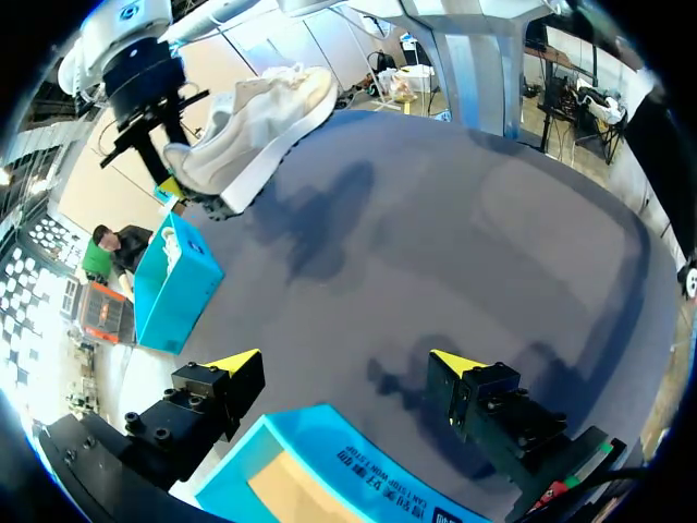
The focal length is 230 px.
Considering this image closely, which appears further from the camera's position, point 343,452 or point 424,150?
point 424,150

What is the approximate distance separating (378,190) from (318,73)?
25.8 centimetres

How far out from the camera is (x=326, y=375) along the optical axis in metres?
0.34

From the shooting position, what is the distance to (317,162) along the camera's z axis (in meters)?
0.57

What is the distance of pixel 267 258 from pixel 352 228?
0.20 meters

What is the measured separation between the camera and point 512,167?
340 millimetres

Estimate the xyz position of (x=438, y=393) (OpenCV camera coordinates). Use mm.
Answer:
(45, 62, 94)

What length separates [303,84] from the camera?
240 mm

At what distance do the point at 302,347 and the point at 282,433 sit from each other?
7.43 inches

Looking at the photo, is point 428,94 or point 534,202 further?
point 428,94

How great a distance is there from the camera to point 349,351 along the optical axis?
1.108ft

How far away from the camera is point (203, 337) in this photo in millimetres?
487

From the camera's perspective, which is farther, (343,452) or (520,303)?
(520,303)

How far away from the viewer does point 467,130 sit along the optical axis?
419 mm

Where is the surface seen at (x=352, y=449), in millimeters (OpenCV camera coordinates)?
(7, 230, 224)

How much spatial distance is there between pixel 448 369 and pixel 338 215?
404mm

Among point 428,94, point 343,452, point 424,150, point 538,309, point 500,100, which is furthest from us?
point 428,94

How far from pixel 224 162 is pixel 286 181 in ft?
1.34

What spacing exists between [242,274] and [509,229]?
55.9 cm

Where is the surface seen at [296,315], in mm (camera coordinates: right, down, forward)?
(-90, 87, 402)

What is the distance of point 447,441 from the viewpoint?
0.734 ft

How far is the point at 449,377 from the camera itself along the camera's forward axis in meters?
0.08

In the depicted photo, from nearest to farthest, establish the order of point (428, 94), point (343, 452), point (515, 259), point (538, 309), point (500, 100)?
point (343, 452) < point (538, 309) < point (515, 259) < point (500, 100) < point (428, 94)
